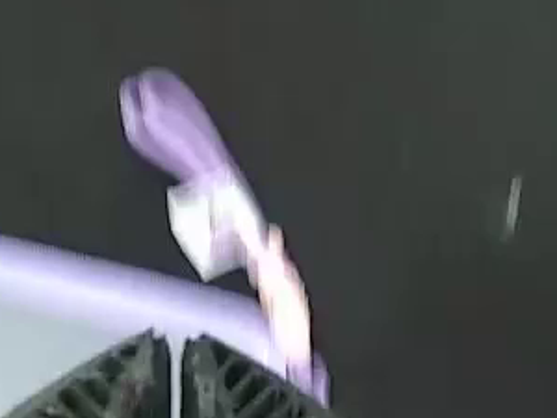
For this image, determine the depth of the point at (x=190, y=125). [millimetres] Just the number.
367
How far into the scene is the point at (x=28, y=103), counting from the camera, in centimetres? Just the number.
35.2
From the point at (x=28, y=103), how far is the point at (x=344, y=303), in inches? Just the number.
6.3
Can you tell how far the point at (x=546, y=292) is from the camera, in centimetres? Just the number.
39.1
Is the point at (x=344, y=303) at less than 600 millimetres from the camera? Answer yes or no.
Yes.
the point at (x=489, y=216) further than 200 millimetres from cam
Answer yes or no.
Yes.
